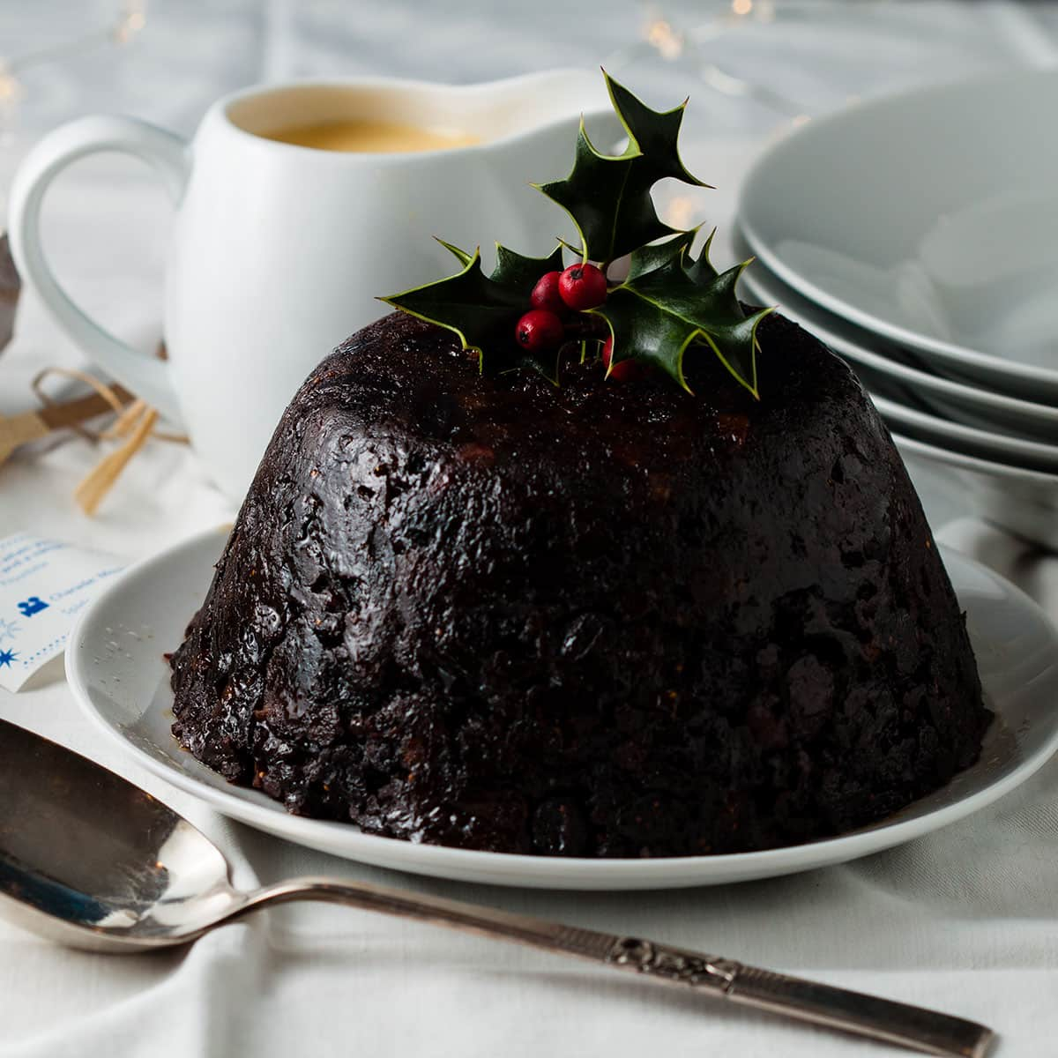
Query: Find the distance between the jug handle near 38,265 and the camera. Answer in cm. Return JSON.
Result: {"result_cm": 49.9}
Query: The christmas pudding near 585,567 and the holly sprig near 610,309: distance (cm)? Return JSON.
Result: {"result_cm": 4.5}
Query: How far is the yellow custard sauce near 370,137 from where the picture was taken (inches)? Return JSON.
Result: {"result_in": 20.1}
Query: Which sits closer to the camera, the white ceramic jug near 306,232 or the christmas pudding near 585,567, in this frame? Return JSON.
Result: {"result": "christmas pudding"}
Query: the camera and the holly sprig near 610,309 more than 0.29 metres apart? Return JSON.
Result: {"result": true}
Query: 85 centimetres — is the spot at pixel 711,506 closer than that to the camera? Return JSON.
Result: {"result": true}
